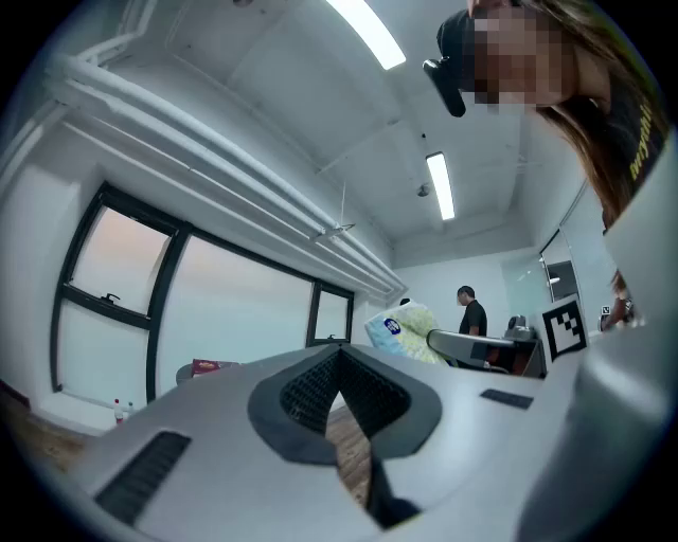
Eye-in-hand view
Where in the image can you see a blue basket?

not found

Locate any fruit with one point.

not in the image

